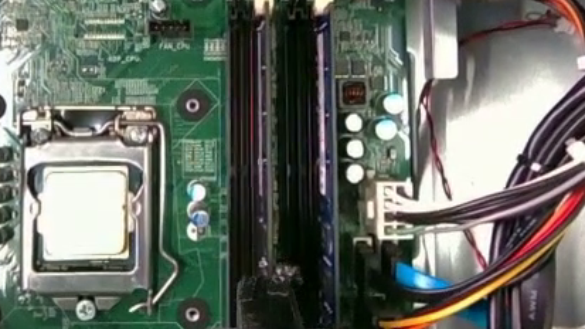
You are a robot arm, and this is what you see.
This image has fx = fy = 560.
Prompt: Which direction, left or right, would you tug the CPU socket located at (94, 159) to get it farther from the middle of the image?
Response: left

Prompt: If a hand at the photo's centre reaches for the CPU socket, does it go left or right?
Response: left

